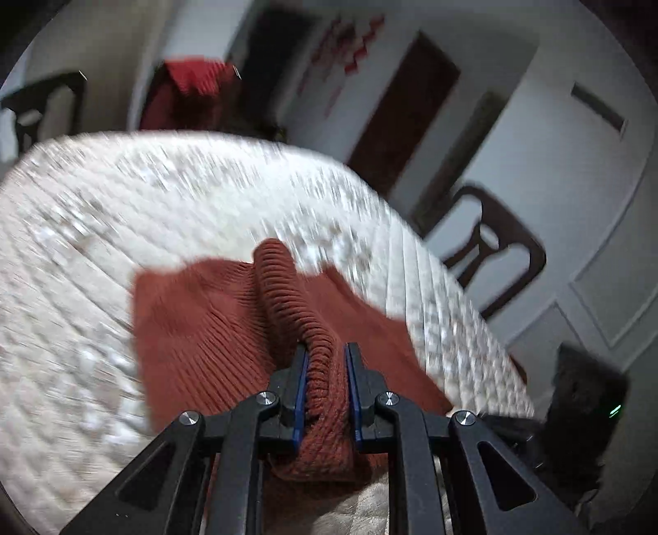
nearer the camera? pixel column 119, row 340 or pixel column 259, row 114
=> pixel column 119, row 340
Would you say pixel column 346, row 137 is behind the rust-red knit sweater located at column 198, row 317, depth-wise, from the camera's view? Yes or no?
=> yes
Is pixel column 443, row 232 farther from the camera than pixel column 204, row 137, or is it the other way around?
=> pixel column 443, row 232
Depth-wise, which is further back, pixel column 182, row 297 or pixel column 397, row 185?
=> pixel column 397, row 185
